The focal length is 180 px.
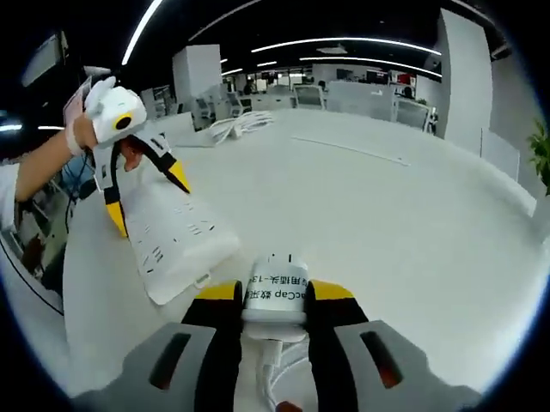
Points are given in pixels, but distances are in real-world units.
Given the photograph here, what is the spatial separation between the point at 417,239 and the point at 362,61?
595.3cm

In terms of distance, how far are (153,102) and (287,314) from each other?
6156mm

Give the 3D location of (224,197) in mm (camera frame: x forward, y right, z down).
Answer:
(231, -66, -10)

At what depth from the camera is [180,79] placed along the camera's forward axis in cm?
354.8

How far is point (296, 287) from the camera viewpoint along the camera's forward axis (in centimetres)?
9.3

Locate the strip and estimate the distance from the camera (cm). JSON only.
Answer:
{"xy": [181, 239], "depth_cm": 13.0}

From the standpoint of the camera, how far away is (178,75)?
3.491m

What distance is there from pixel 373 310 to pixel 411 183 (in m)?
0.227

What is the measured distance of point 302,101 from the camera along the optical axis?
7.301ft

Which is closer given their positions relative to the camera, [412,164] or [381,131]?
[412,164]

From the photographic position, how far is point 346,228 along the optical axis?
171 mm

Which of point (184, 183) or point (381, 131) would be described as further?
point (381, 131)

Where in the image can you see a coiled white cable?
[241,124]

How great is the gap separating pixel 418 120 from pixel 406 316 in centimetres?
215.8

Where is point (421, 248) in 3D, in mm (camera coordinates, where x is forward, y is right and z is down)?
(135, 147, 43)

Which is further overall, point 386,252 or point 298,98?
point 298,98

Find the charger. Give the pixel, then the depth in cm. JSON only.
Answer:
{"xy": [276, 281], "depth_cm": 9.5}

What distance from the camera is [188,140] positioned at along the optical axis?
0.532m

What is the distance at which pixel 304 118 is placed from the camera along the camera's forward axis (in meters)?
0.662

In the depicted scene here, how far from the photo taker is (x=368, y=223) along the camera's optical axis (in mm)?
173
